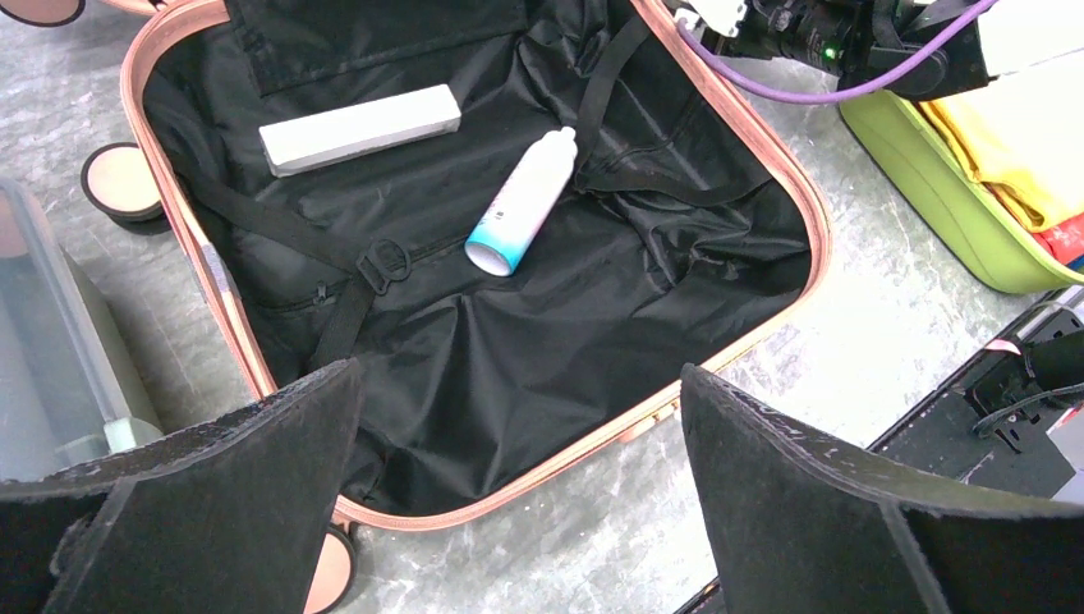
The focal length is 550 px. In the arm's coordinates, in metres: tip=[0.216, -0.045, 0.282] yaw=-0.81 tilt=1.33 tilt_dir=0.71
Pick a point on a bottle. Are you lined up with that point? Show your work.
Bottle: at (499, 242)
Where the gripper would land if lowered straight down: (458, 482)
Offset right in the picture ≈ 0.020 m
Offset up in the picture ≈ 0.182 m
Picture right, in the arm's axes = (cos(yaw), sin(yaw)) = (cos(-0.81), sin(-0.81)) = (0.689, -0.724)
Picture up, in the arm's axes = (-sin(yaw), cos(yaw)) = (0.724, 0.689)
Move = offset right · picture right + offset up · picture up = 0.020 · (0.689, -0.724) + 0.182 · (0.724, 0.689) = (0.146, 0.111) m
Goal = tip + move = (0.216, -0.045) + (0.146, 0.111) = (0.362, 0.066) m
Length of the move = √(0.146² + 0.111²) = 0.183 m
Lined up (within 0.02 m)? 0.183 ≥ 0.02, so no
